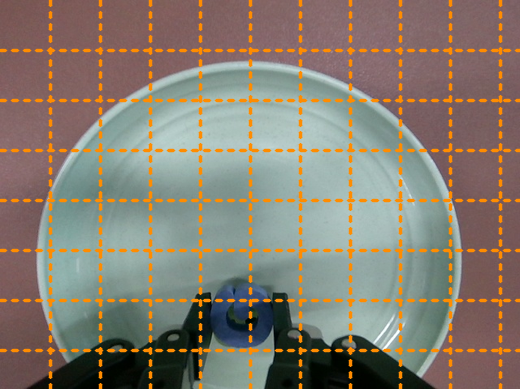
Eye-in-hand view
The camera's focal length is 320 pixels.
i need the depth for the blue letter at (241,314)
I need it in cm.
14.8 centimeters
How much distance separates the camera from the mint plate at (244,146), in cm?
15.5 centimeters
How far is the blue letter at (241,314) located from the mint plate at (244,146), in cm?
8.1 centimeters
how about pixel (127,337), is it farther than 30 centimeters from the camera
No
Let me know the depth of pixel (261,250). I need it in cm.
16.6 centimeters
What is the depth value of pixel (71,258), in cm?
15.4 centimeters
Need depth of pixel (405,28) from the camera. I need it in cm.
14.9 centimeters
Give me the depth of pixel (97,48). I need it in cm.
15.0 centimeters
